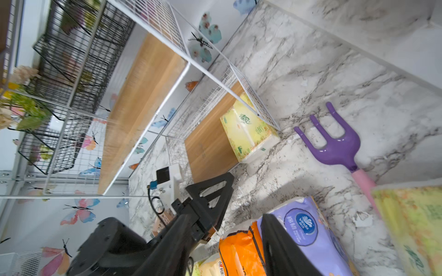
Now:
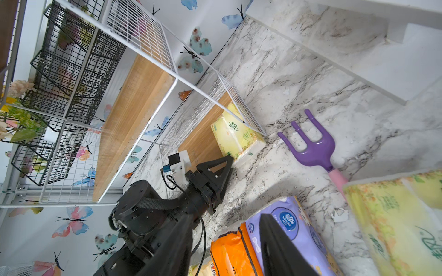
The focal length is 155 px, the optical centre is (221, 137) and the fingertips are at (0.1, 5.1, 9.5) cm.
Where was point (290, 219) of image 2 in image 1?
[308, 221]
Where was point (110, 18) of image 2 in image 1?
out of view
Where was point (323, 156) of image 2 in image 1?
[345, 155]
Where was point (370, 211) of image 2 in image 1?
[410, 221]
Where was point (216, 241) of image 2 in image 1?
[225, 239]
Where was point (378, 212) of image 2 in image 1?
[421, 222]
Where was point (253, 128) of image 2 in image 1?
[267, 122]
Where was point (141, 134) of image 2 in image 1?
[148, 125]
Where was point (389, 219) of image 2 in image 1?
[434, 232]
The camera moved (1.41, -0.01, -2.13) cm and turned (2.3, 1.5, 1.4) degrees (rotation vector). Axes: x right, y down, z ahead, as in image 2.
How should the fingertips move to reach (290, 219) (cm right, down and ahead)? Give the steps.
Match in image 1: (308, 221)
Lens distortion: small
With the camera's turn undone = (308, 221) rotated by (-2.3, -1.5, -1.4) degrees = (307, 226)
Disparity in x = 307 - 290 = 17 px
Pixels from centre = 307 - 221 = 86 px
Depth = (focal length · move right - pixels from centre · move ahead) / disparity = (155 · 1.41 - 86 · (-2.13)) / 17 = (218.55 - (-183.18)) / 17 = 401.73 / 17 = 23.6 cm
Right of the camera ≈ 10.5 cm
Down from the camera ≈ 11.7 cm
From the fingertips = (right, down, depth) - fingertips = (10.5, 11.7, 23.6) - (0.1, 5.1, 9.5) = (10.4, 6.6, 14.1) cm
Between the fingers? no
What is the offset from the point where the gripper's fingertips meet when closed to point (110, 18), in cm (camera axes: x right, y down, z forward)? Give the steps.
Match in image 1: out of view, so can't triangulate
Depth ≈ 16.5 cm
Right of the camera ≈ -12.0 cm
Down from the camera ≈ -11.9 cm
From the fingertips = (right, down, depth) - fingertips = (-12.0, -11.9, 16.5) - (0.1, 5.1, 9.5) = (-12.1, -17.0, 7.0) cm
Between the fingers? no
